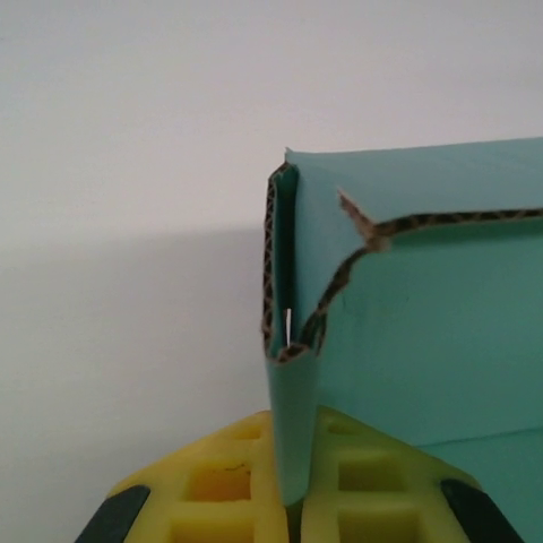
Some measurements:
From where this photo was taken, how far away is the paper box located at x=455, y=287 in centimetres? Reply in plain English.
The paper box located at x=455, y=287 sits 12 centimeters from the camera.

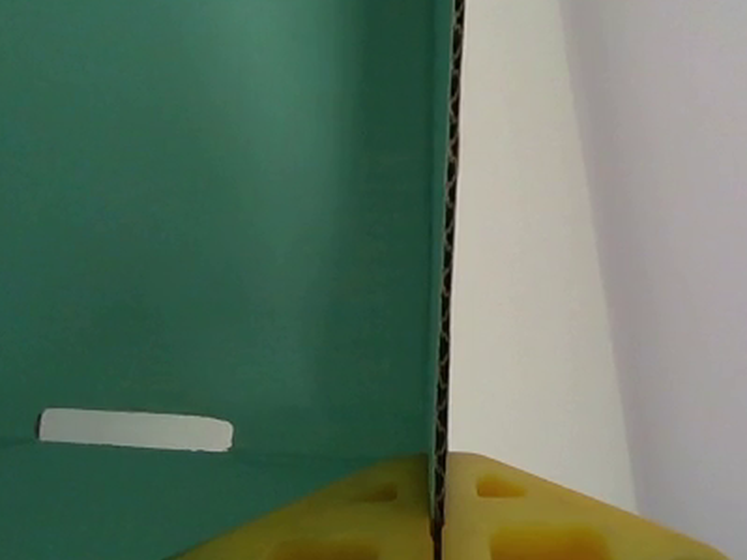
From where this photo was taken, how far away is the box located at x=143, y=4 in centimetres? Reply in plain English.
The box located at x=143, y=4 sits 14 centimeters from the camera.

